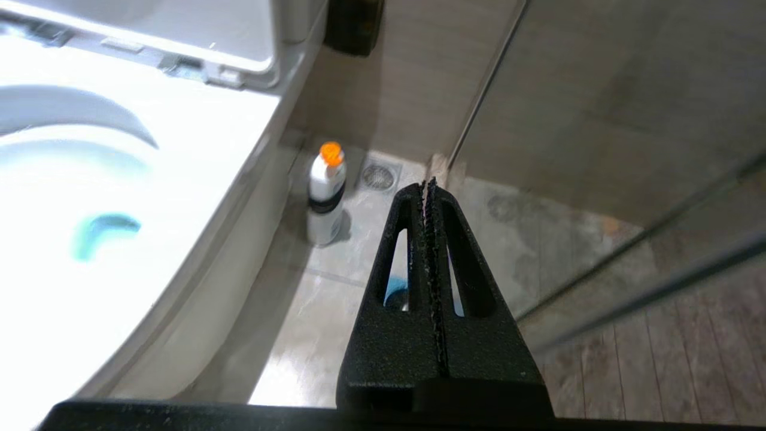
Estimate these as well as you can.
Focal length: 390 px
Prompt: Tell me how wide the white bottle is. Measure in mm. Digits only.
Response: 63

